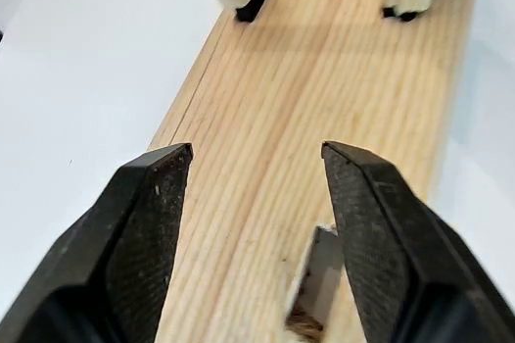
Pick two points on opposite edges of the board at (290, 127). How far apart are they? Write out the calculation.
Physical size ≈ 15.4 cm
Endpoints: (174, 103), (437, 159)
Apparent size = sqrt((437 - 174)^2 + (159 - 103)^2) = 269 px
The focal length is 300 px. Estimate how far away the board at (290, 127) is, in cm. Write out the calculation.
Depth = focal length * physical size / apparent size = 300 * 15.4 / 269 = 17.2 cm
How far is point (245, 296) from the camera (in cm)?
13.0
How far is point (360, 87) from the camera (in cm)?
15.1
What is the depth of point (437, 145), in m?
0.124
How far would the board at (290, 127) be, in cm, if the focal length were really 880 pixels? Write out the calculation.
Depth = focal length * physical size / apparent size = 880 * 15.4 / 269 = 50.4 cm
